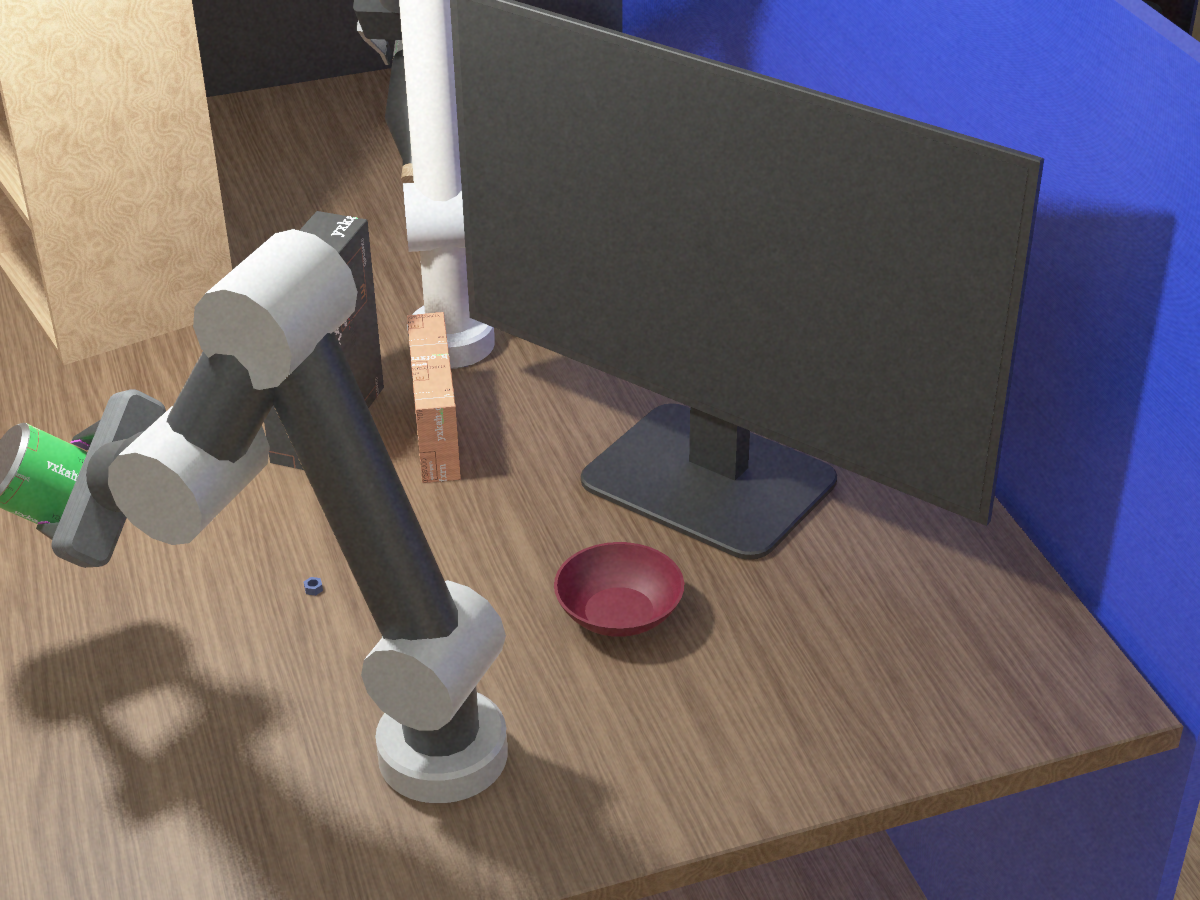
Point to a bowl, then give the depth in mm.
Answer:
(619, 588), 1772 mm

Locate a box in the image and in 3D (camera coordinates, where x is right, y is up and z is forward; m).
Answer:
[433,398], at (-0.164, 0.051, 1.865)

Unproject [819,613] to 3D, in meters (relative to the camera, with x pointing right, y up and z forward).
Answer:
(0.203, -0.151, 1.747)

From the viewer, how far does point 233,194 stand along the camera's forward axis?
2.379m

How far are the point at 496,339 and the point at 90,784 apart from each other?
0.733 metres

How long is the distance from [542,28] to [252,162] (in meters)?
0.823

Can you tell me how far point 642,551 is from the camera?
177.1cm

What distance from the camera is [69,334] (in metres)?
2.066

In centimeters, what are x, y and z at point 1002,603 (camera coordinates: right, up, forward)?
(37.3, -14.2, 175.5)

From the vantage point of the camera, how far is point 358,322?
1.941 m

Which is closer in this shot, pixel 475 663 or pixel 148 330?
pixel 475 663

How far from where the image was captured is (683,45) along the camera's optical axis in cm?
251.1

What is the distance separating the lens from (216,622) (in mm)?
1746

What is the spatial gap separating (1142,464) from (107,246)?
110.1cm

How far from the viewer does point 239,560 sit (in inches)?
71.49

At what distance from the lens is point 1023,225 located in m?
1.524

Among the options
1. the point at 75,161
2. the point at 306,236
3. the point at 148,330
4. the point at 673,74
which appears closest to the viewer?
the point at 306,236

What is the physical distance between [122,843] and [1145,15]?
3.458ft

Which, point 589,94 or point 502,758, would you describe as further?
point 589,94
